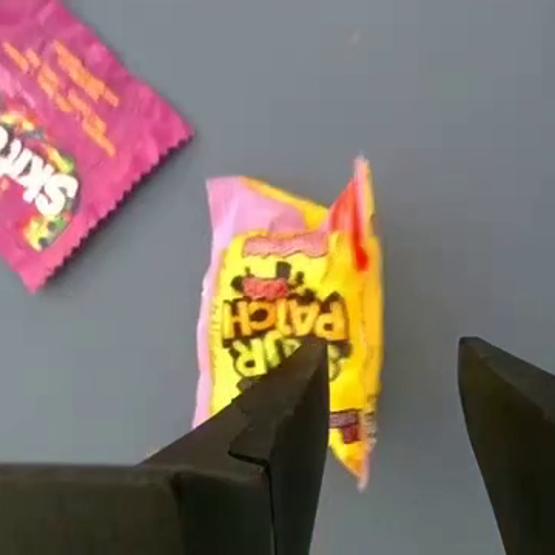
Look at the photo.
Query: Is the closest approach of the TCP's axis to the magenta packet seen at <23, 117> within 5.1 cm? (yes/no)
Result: no
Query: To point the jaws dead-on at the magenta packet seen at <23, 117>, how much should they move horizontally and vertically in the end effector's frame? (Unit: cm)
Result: The sideways and vertical offset from the gripper's axis to the magenta packet seen at <23, 117> is 11.6 cm to the left and 5.1 cm up.
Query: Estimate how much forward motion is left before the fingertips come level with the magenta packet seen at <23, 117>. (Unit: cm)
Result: The along-axis distance from the fingertips to the magenta packet seen at <23, 117> works out to 7.3 cm.
